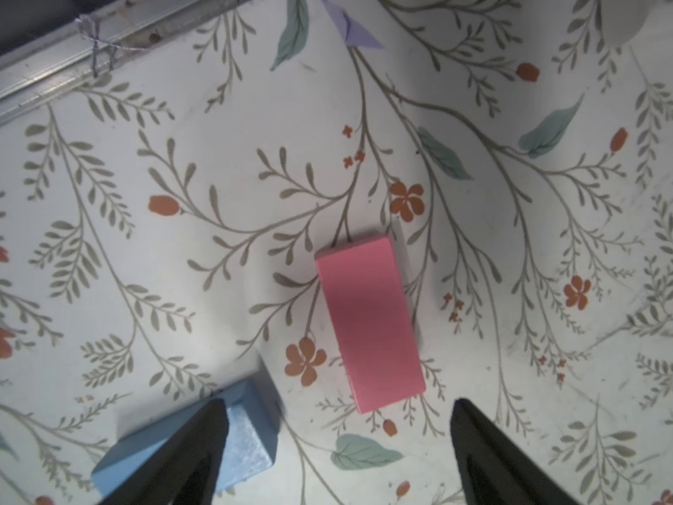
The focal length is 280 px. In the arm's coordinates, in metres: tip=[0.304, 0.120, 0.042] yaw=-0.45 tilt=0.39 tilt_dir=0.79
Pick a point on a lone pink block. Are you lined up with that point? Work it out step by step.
Lone pink block: at (369, 323)
Spot straight below the gripper: (329, 370)
Error right in the picture ≈ 0.014 m
Error up in the picture ≈ 0.024 m
Picture right, in the arm's axes = (cos(yaw), sin(yaw)) = (cos(-0.45), sin(-0.45)) = (0.900, -0.435)
Picture up, in the arm's axes = (-sin(yaw), cos(yaw)) = (0.435, 0.900)
Move = error right · picture right + error up · picture up = 0.014 · (0.900, -0.435) + 0.024 · (0.435, 0.900) = (0.023, 0.016) m
Goal = tip + move = (0.304, 0.120) + (0.023, 0.016) = (0.327, 0.136) m
Length of the move = √(0.023² + 0.016²) = 0.028 m
Lined up (within 0.02 m)? 0.028 ≥ 0.02, so no
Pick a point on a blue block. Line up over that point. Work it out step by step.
Blue block: at (248, 432)
Spot straight below the gripper: (329, 370)
Error right in the picture ≈ -0.031 m
Error up in the picture ≈ -0.013 m
Picture right, in the arm's axes = (cos(yaw), sin(yaw)) = (cos(-0.45), sin(-0.45)) = (0.900, -0.435)
Picture up, in the arm's axes = (-sin(yaw), cos(yaw)) = (0.435, 0.900)
Move = error right · picture right + error up · picture up = -0.031 · (0.900, -0.435) + (-0.013) · (0.435, 0.900) = (-0.034, 0.002) m
Goal = tip + move = (0.304, 0.120) + (-0.034, 0.002) = (0.270, 0.122) m
Length of the move = √((-0.034)² + 0.002²) = 0.034 m
Already lined up (within 0.02 m)? 0.034 ≥ 0.02, so no
